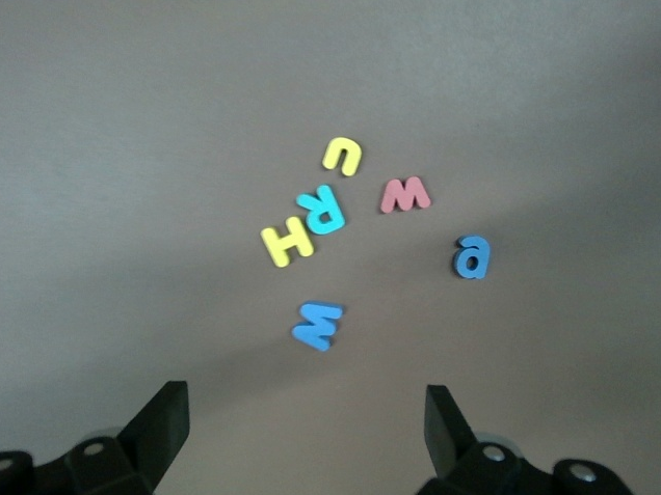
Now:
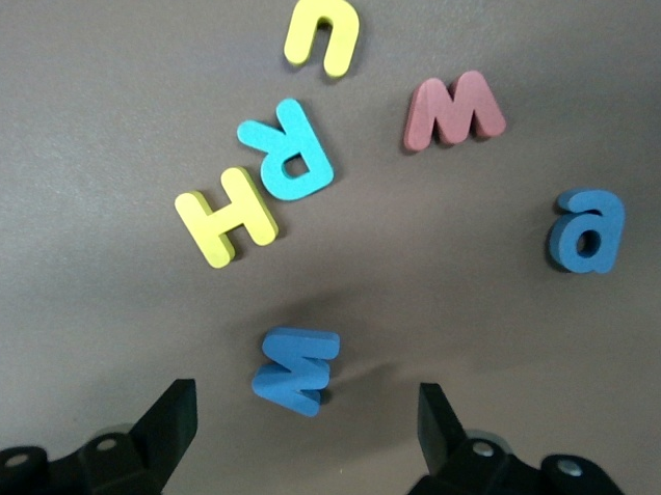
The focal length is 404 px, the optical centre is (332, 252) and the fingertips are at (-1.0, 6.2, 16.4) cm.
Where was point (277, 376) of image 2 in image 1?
[306, 327]
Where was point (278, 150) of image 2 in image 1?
[316, 209]
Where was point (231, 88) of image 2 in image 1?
[294, 177]
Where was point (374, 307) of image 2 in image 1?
[361, 292]
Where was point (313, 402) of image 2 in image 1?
[325, 342]
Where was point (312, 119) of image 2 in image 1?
[335, 195]
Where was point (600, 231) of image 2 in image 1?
[478, 257]
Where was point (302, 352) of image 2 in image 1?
[322, 314]
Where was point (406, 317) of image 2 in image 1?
[378, 297]
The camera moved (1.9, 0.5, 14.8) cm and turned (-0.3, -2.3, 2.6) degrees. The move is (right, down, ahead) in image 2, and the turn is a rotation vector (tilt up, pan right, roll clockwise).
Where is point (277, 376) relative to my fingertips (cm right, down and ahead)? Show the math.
Match in image 1: (306, 327)
Lens distortion: small
With the camera's turn undone = (306, 327) rotated by (0.3, 2.3, -2.6) degrees = (326, 325)
Parallax in y = 325 − 376 = -51 px
Pixels from centre = 325 − 252 = 73 px
Depth = (focal length × move down − pixels from centre × move ahead) ÷ parallax = (404 × 0.5 − 73 × 14.8) ÷ (-51) = (202 − 1080.4) ÷ (-51) = -878.4 ÷ (-51) = 17.2 cm
Right of the camera = (x − centre x) × depth ÷ focal length = (277 − 332) × 17.2 ÷ 404 = -2.3 cm
Down from the camera = (y − centre y) × depth ÷ focal length = (376 − 252) × 17.2 ÷ 404 = 5.3 cm
Offset = (right, down, depth) − fingertips = (-2.3, 5.3, 17.2) − (-1.0, 6.2, 16.4) = (-1.3, -0.9, 0.8) cm
Would the fingertips close on that exact spot? maybe
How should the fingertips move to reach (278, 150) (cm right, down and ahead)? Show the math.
Match in image 1: (316, 209)
Lens distortion: small
With the camera's turn undone = (316, 209) rotated by (0.3, 2.3, -2.6) degrees = (330, 207)
Parallax in y = 207 − 150 = 57 px
Pixels from centre = 207 − 252 = -45 px
Depth = (focal length × move down − pixels from centre × move ahead) ÷ parallax = (404 × 0.5 − (-45) × 14.8) ÷ 57 = (202 − (-666)) ÷ 57 = 868 ÷ 57 = 15.2 cm
Right of the camera = (x − centre x) × depth ÷ focal length = (278 − 332) × 15.2 ÷ 404 = -2.0 cm
Down from the camera = (y − centre y) × depth ÷ focal length = (150 − 252) × 15.2 ÷ 404 = -3.8 cm
Offset = (right, down, depth) − fingertips = (-2.0, -3.8, 15.2) − (-1.0, 6.2, 16.4) = (-1.0, -10.0, -1.2) cm
Would the fingertips close on that exact spot? no
